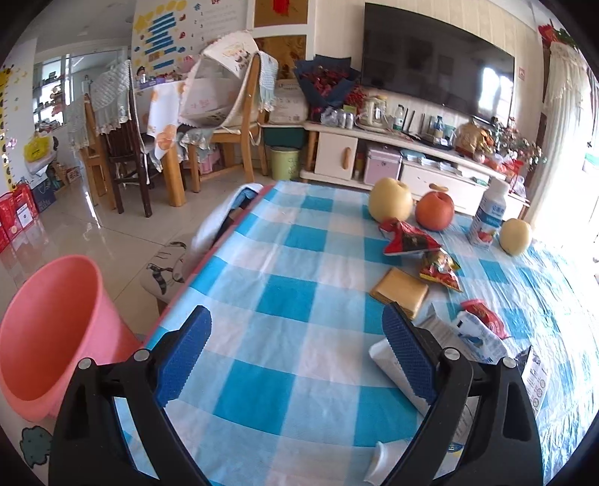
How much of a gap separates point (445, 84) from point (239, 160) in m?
1.77

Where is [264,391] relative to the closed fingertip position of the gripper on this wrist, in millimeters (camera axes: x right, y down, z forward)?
(-25, 85, 28)

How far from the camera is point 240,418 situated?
137 mm

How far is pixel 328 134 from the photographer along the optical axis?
1.29 m

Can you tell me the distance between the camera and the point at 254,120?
52.83 inches

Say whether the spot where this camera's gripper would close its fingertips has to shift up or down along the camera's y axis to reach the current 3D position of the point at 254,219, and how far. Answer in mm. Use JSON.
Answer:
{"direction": "up", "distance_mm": 74}

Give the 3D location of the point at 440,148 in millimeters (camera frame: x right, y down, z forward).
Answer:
(942, -626, 1185)

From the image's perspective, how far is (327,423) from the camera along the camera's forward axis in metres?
0.14

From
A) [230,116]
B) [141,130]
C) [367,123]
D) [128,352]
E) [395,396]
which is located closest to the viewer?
[395,396]

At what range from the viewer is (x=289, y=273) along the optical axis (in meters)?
0.27

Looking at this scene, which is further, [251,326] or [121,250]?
[121,250]

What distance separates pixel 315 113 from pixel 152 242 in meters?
1.24

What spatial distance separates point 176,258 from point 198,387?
1.562 feet

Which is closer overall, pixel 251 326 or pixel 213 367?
pixel 213 367

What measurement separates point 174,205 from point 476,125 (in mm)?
2206

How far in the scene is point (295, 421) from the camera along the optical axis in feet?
0.46

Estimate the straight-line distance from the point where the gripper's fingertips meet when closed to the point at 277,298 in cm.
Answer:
11.4

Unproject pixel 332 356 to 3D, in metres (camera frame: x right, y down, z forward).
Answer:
(0.033, 0.101, 0.188)

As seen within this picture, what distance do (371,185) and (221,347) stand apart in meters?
1.38

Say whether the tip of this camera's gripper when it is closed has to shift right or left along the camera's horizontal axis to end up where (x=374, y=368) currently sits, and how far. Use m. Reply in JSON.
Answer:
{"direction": "right", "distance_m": 0.072}

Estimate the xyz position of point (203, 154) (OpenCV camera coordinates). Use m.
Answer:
(-0.666, -0.649, 1.477)

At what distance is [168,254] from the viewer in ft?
1.86

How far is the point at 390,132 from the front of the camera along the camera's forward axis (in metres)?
1.28

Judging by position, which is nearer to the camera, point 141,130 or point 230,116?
point 141,130

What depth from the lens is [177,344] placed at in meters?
0.07

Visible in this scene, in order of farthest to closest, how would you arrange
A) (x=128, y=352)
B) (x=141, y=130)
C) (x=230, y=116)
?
(x=230, y=116), (x=141, y=130), (x=128, y=352)

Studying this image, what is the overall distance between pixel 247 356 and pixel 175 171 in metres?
1.32
